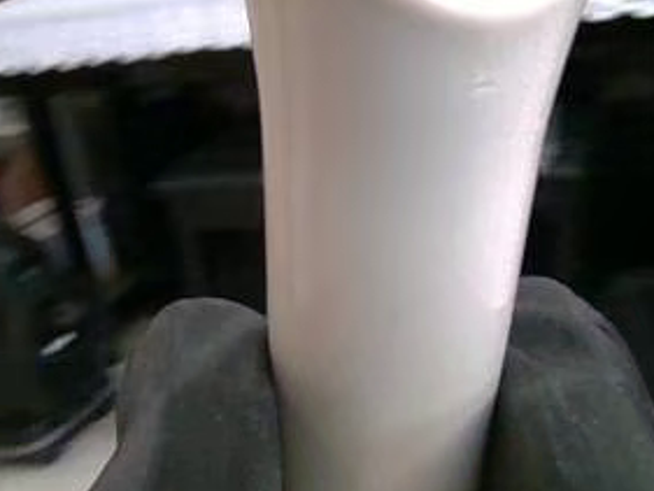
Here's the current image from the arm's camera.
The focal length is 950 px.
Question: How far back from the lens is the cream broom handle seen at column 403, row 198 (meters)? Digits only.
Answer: 0.068

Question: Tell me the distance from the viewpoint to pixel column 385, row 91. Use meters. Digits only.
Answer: 0.064

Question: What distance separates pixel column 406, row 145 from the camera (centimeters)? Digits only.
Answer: 6.6

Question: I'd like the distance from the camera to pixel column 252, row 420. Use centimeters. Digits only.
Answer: 7.4

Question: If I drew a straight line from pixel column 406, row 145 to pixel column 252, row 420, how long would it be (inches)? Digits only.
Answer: 1.0

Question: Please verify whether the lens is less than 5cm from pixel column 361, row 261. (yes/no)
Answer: No.

